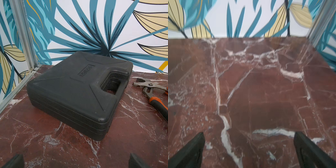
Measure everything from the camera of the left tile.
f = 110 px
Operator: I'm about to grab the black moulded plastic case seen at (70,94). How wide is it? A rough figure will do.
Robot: 18 centimeters.
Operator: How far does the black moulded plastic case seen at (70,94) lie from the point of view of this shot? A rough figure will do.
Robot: 21 centimeters.
